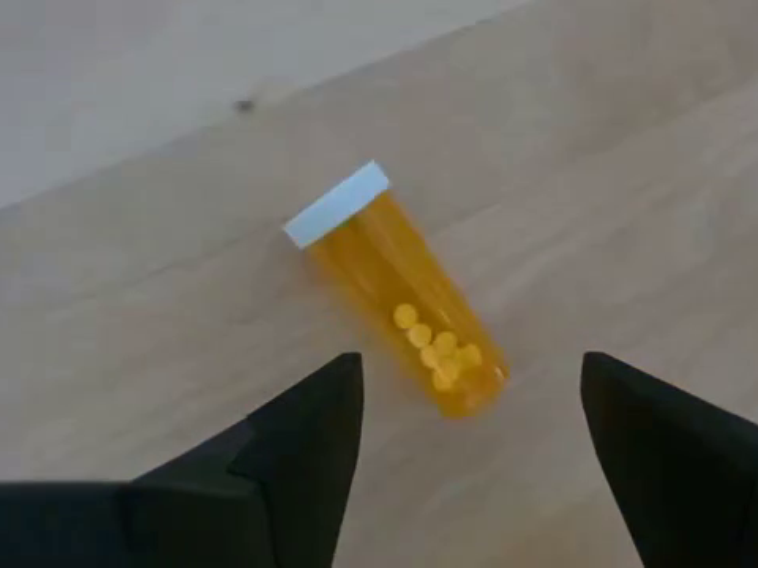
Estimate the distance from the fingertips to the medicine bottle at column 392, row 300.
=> about 3.4 centimetres
